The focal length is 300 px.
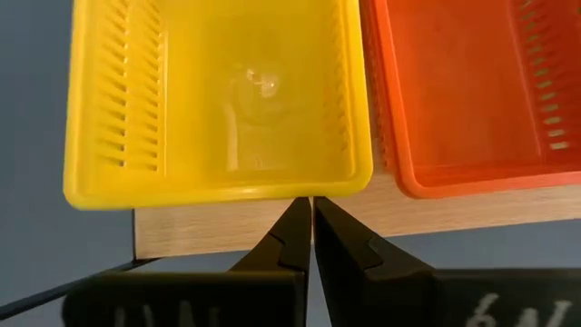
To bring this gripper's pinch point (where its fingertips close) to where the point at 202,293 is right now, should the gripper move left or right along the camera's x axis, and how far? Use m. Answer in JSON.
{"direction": "left", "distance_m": 0.021}

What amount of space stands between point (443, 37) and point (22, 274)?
33.1cm

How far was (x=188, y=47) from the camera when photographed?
18.8 cm

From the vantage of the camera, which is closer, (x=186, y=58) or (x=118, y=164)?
(x=118, y=164)

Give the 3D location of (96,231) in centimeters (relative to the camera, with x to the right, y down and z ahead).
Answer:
(-13.8, 4.8, 20.9)

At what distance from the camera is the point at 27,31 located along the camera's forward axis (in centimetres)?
24.5

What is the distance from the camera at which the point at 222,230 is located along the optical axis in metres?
0.181

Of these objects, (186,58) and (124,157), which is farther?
(186,58)

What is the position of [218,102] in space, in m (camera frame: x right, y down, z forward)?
(-0.045, -0.039, 0.185)

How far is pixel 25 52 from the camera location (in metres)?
0.242

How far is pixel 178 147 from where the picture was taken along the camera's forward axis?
0.180 m

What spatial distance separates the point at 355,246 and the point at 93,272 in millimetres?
212

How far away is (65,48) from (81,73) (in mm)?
166

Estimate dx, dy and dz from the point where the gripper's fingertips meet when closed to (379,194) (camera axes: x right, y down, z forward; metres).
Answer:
(0.045, 0.001, 0.073)

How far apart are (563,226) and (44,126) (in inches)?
15.08

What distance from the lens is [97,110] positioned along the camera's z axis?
0.409 ft

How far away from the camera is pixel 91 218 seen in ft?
0.692

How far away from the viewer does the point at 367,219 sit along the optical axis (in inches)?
7.09

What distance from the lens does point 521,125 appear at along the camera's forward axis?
183 millimetres

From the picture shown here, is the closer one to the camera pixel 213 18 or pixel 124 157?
pixel 124 157

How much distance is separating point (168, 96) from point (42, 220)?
0.135 metres

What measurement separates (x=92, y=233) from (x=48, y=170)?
0.061 meters

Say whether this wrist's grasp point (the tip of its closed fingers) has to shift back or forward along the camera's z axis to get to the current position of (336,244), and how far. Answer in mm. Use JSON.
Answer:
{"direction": "back", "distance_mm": 33}

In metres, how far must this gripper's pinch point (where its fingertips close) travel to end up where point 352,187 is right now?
0.018

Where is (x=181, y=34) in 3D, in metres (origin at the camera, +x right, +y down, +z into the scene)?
(-0.070, -0.084, 0.189)
